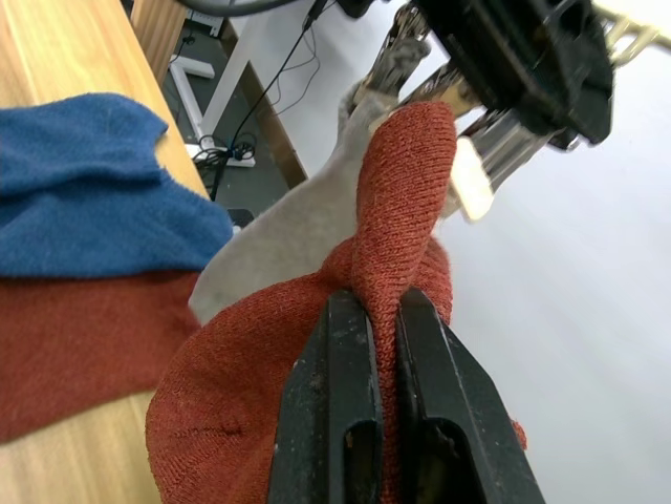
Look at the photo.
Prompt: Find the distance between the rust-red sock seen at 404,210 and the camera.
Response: 0.08 m

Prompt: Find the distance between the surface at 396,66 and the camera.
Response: 0.16 m

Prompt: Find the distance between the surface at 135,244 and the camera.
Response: 0.28 m

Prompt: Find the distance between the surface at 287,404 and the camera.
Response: 0.06 m

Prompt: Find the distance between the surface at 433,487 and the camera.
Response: 0.06 m

